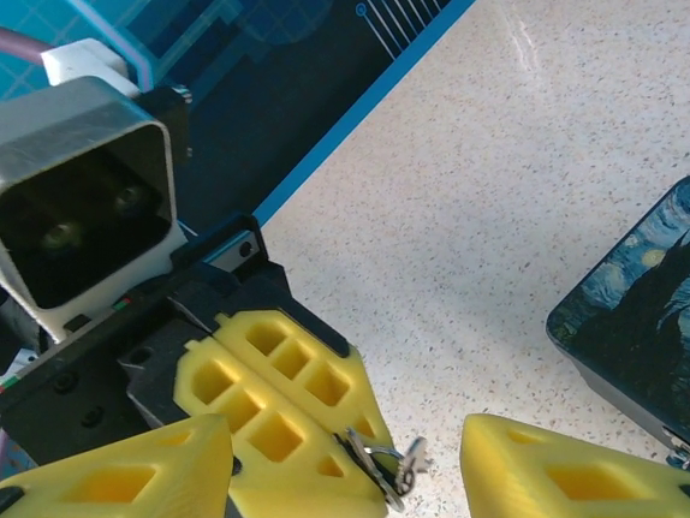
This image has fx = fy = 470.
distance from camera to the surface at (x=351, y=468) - 11.3 cm
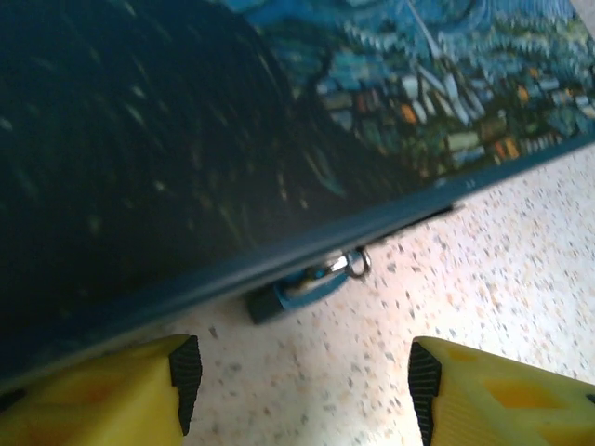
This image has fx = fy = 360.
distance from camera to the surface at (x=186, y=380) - 8.5 cm
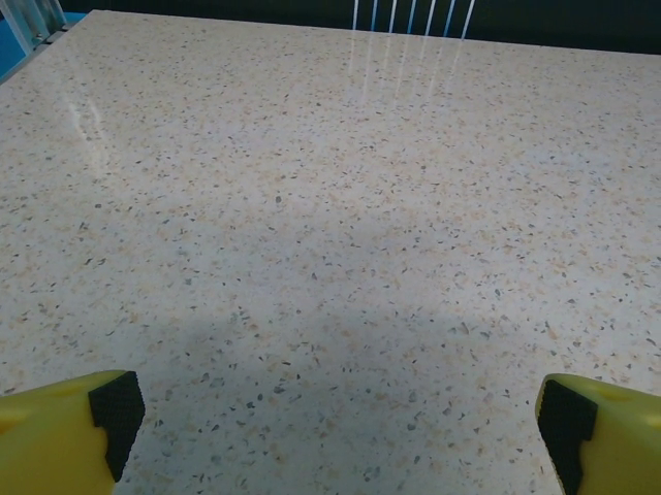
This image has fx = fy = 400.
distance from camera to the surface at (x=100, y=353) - 16.6 cm
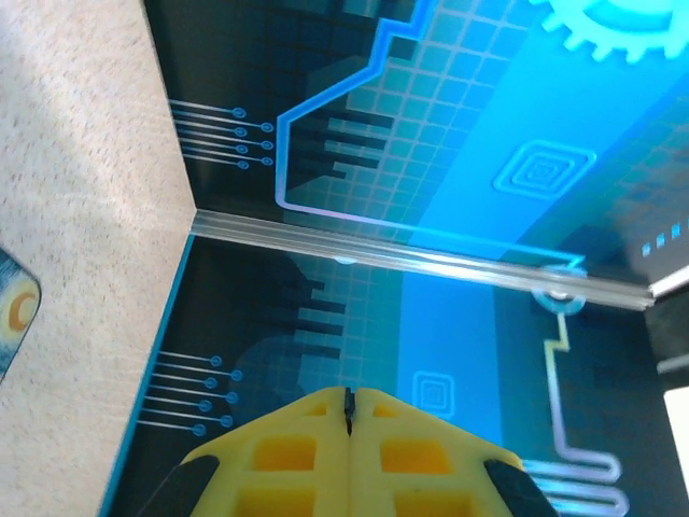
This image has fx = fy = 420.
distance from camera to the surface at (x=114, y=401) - 52.9 cm
